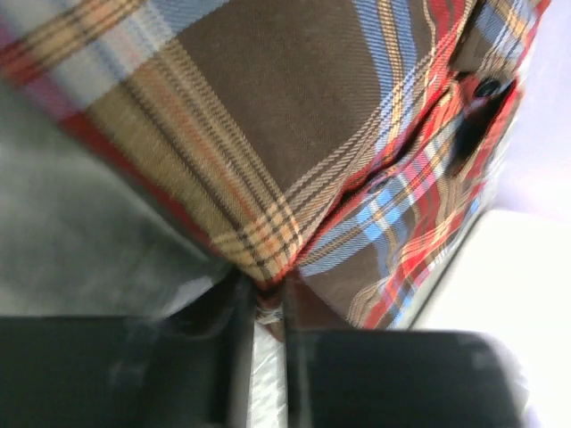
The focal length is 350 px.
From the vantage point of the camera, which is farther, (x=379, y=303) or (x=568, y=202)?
(x=568, y=202)

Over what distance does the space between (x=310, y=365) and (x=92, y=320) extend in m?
0.024

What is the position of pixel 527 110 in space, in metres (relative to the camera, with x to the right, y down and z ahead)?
(0.310, -0.135, 0.440)

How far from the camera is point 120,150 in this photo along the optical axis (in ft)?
0.291

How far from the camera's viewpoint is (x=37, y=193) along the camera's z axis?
0.276 feet

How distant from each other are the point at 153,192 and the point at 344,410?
0.282 feet

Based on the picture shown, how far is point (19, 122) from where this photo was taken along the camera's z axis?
7.6cm

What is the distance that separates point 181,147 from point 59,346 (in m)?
0.068

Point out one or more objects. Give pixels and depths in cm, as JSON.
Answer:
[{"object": "plaid cloth", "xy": [293, 115], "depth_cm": 11.0}]

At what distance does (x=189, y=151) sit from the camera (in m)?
0.093

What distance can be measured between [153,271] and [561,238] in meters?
0.548

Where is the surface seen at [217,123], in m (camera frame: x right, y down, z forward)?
(-0.018, -0.025, 0.095)

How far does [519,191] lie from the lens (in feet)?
1.813

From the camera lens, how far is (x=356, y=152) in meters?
0.132

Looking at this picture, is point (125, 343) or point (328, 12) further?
point (328, 12)

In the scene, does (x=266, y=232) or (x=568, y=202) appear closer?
(x=266, y=232)

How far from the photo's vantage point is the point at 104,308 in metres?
0.111

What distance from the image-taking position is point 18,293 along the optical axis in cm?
9.0
